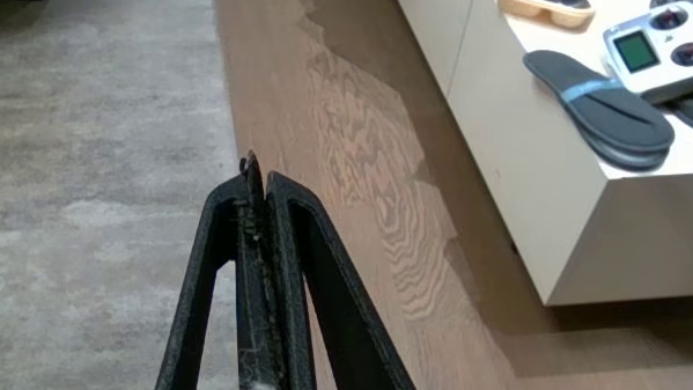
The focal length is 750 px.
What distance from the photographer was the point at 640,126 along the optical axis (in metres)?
1.18

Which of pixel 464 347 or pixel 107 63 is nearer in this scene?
pixel 464 347

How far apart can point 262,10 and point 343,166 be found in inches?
26.16

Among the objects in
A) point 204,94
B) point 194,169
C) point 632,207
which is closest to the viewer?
point 632,207

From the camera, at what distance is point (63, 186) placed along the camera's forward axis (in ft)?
5.08

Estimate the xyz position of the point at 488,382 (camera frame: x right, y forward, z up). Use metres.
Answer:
(0.238, 1.351, -0.324)

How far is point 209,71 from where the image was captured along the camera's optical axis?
191.1 centimetres

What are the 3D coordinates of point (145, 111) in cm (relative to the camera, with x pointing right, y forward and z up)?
(-48.2, 176.1, 20.1)

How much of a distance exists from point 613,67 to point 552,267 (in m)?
0.33

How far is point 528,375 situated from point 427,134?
0.65 metres

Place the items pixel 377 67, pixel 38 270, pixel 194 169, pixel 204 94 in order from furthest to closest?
pixel 377 67 → pixel 204 94 → pixel 194 169 → pixel 38 270

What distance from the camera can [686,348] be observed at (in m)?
1.46

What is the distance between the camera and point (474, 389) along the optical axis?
4.381 ft

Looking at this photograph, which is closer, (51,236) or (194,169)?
(51,236)

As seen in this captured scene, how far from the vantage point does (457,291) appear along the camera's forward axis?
1.49 metres

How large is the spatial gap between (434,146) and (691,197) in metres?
0.67

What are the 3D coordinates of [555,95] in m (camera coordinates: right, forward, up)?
(0.316, 1.270, 0.153)

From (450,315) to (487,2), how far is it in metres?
0.58

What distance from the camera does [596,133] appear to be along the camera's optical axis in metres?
1.17

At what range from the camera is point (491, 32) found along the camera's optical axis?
4.888 ft

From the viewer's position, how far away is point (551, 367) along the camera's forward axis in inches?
54.92

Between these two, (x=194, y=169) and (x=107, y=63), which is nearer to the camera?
(x=194, y=169)

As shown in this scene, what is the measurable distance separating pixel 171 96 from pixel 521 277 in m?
0.90
